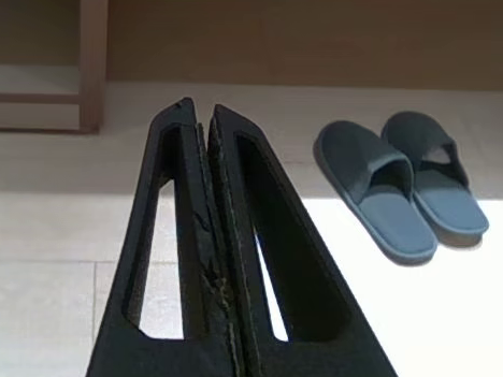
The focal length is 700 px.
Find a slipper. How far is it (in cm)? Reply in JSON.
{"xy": [369, 171], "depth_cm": 99.0}
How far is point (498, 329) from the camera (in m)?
0.877
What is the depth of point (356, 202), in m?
1.007
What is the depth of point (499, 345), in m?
0.861
